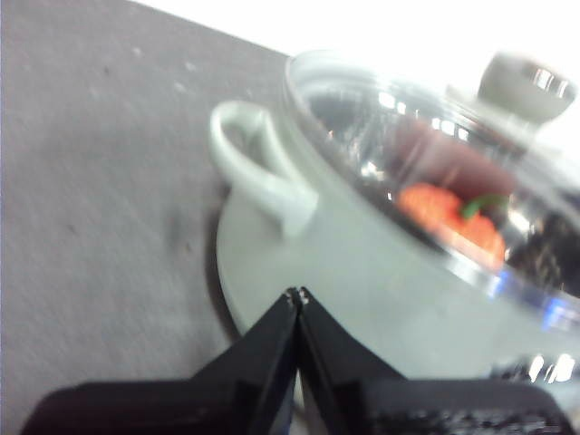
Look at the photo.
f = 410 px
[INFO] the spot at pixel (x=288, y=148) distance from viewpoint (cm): 19.9
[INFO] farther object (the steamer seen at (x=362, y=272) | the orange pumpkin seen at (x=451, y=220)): orange pumpkin
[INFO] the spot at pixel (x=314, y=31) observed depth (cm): 77.5
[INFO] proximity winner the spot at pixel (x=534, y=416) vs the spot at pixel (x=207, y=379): spot at pixel (x=534, y=416)
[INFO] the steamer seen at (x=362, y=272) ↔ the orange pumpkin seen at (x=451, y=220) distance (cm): 16.3
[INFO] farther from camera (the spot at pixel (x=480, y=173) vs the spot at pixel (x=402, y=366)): spot at pixel (x=480, y=173)
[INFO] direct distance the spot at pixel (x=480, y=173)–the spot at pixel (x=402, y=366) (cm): 21.0
